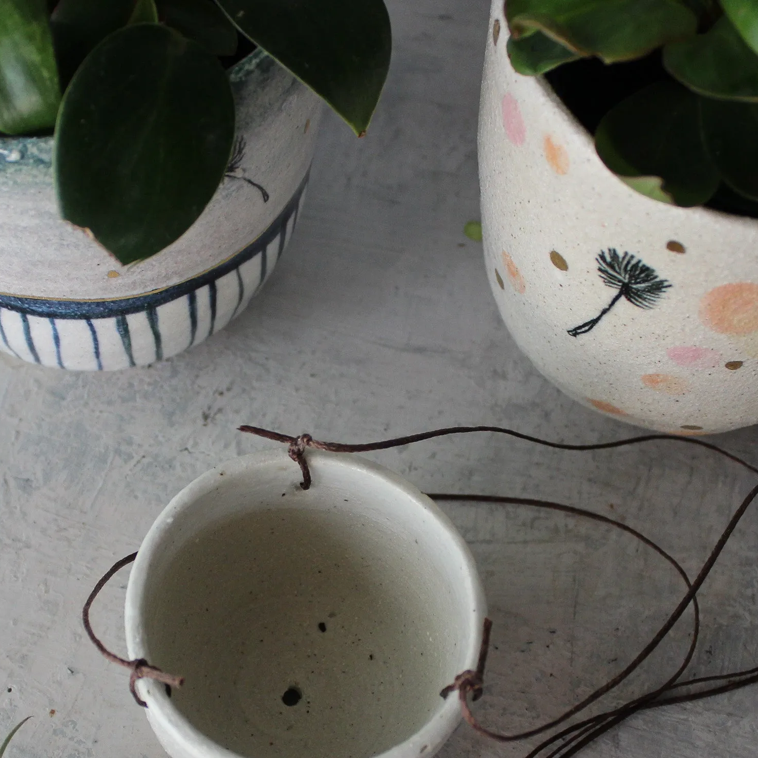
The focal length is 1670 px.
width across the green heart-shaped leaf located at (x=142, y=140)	1.7 in
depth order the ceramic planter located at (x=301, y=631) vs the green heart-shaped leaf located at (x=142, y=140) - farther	the ceramic planter
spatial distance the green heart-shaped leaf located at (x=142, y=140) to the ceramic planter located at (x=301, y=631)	6.9 in
